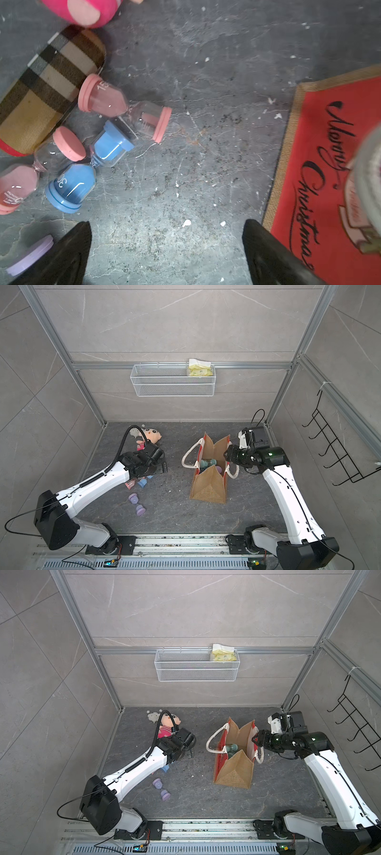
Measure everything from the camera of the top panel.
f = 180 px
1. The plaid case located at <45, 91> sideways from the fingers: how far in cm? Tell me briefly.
About 13.3cm left, I think.
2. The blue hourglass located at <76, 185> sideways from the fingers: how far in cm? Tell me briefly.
About 10.3cm left, I think.
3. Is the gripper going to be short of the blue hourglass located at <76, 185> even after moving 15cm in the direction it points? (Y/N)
N.
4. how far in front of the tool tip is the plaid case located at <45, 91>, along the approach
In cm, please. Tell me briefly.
Around 13.1cm to go.
